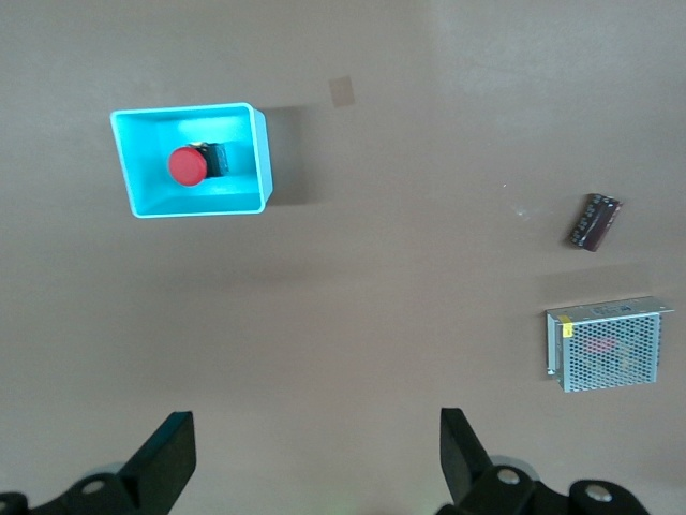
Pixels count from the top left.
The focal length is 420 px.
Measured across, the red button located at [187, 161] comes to 4 centimeters.
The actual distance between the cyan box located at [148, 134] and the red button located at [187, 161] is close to 9 centimeters.
